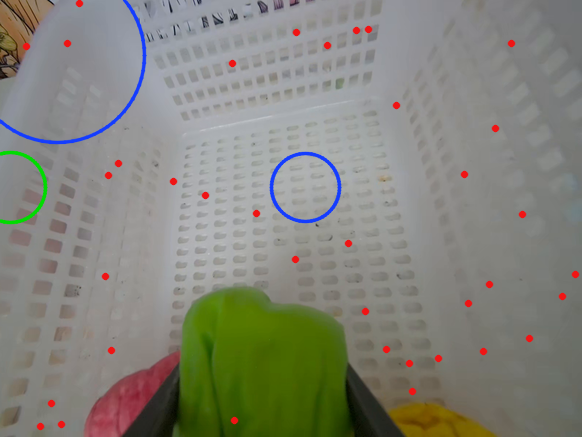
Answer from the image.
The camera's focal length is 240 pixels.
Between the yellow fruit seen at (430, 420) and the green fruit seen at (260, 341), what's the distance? 8.9 centimetres
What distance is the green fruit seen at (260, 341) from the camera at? 6.9 centimetres
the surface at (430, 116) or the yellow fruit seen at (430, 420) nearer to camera the yellow fruit seen at (430, 420)
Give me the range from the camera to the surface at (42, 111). 12.4 centimetres
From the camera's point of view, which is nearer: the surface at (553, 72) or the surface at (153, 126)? the surface at (553, 72)
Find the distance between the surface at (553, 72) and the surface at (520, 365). 11.9 centimetres
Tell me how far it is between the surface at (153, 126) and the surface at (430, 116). 21.2 centimetres
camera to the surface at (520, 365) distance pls 12.5 centimetres
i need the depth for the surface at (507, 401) 12.8 centimetres
